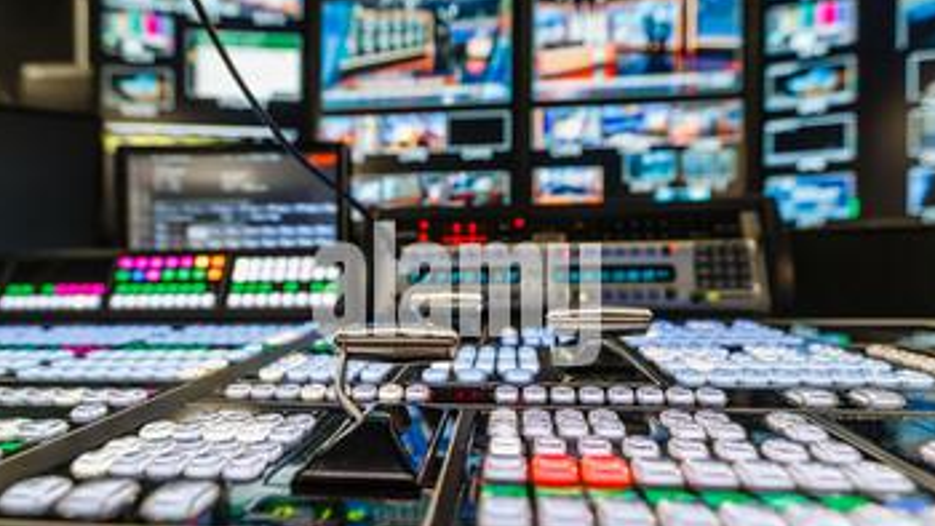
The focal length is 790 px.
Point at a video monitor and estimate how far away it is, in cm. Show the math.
Location: (228, 198)
Opposite edges: (124, 196), (335, 198)
Size in the image = √((335 - 124)² + (198 - 196)²) = 211 px
Physical size ≈ 29.3 cm
Depth = focal length · physical size / size in the image = 790 · 29.3 / 211 = 109.7 cm
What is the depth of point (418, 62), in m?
1.53
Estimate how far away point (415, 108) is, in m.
1.53
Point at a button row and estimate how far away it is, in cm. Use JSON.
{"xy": [743, 521], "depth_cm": 26.8}
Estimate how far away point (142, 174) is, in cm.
108.2
